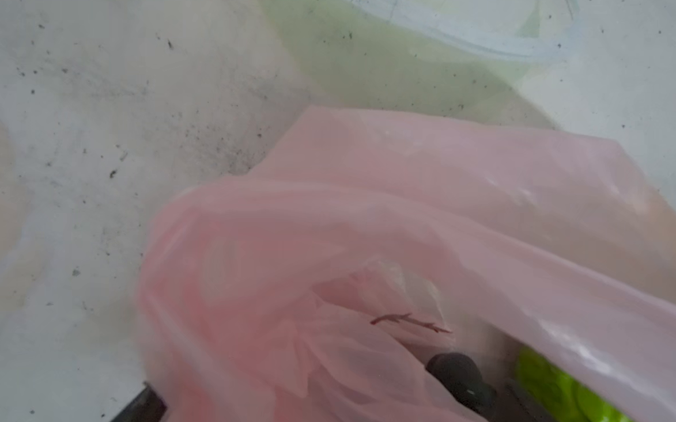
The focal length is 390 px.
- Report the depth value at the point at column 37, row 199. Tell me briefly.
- It's roughly 14 centimeters from the lens.
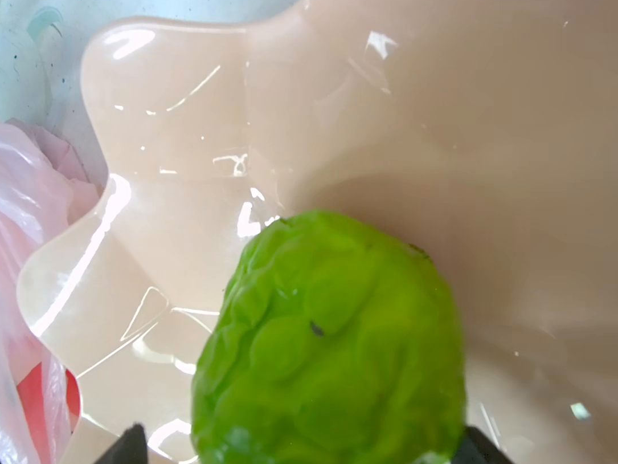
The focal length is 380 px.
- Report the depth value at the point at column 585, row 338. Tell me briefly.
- It's roughly 11 centimeters from the lens.
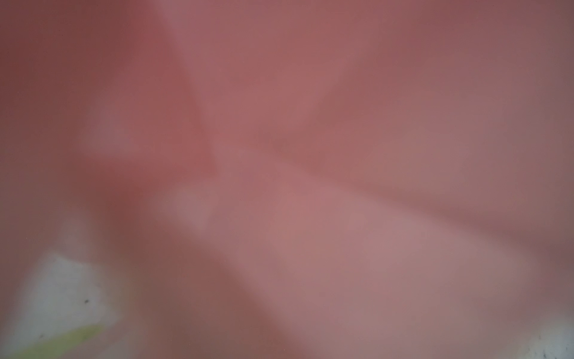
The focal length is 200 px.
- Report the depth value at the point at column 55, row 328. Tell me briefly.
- It's roughly 7 centimeters from the lens.
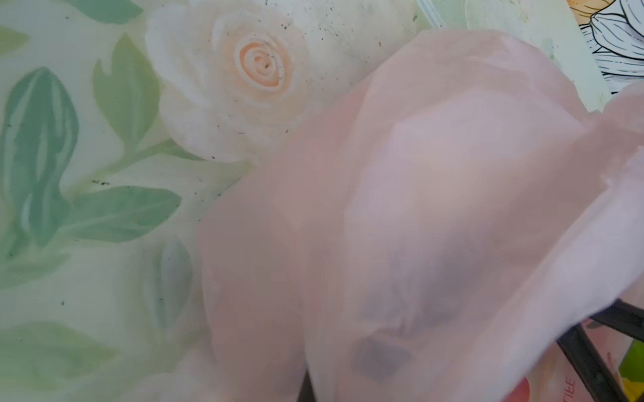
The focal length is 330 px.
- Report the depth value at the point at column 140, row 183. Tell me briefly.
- It's roughly 15 centimeters from the lens.
